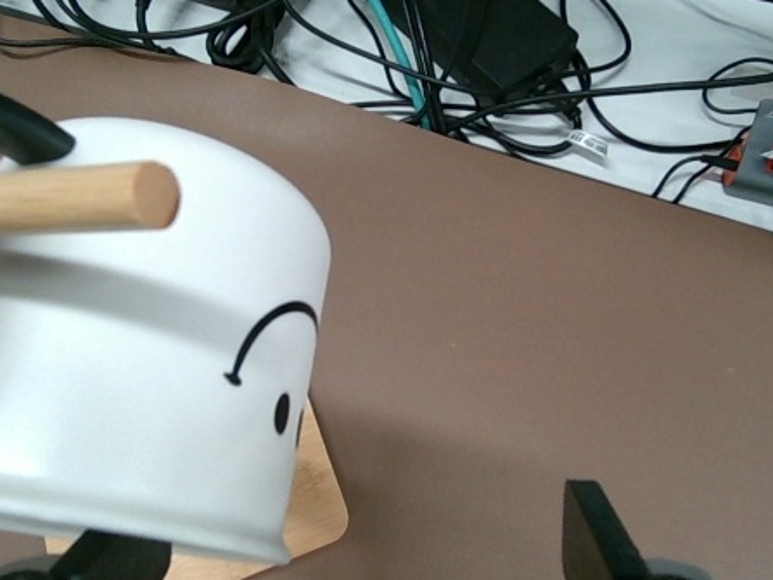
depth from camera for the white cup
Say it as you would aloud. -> Twelve centimetres.
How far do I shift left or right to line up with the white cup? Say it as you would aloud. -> Left four centimetres.
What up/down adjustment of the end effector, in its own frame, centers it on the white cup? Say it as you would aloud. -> Up five centimetres.
